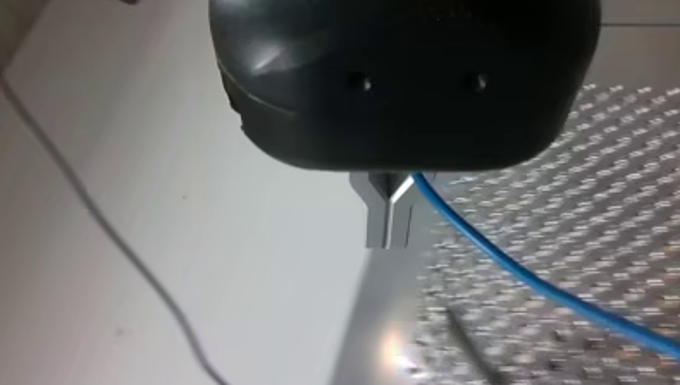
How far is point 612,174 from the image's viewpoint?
0.391 metres

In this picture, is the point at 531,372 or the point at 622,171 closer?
the point at 531,372

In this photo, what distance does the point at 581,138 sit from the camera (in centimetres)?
41.4

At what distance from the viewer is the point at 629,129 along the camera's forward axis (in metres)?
0.403

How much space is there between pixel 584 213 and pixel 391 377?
186 mm

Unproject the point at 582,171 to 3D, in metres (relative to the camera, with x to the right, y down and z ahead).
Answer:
(0.186, -0.016, 0.401)

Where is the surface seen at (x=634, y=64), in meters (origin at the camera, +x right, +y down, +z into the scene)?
(0.239, -0.104, 0.428)

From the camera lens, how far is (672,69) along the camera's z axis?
41.4 cm

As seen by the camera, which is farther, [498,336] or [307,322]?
[307,322]

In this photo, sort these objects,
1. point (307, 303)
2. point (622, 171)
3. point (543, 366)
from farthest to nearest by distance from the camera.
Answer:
point (307, 303), point (622, 171), point (543, 366)

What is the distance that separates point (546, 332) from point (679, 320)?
0.264 feet

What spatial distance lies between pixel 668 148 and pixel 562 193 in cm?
8.1

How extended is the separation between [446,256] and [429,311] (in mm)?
46

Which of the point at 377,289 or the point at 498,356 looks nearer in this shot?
the point at 498,356

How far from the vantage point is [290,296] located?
1.475 ft

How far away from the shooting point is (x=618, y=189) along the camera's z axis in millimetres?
383

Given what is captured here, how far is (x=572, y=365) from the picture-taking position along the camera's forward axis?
339mm

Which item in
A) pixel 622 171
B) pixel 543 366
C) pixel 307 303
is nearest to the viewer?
pixel 543 366

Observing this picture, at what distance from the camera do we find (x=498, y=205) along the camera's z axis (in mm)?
411

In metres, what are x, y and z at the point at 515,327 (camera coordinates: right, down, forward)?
(0.123, 0.095, 0.363)

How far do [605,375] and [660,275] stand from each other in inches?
3.05

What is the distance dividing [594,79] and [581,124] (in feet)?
0.147

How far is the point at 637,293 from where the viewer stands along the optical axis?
34.6cm
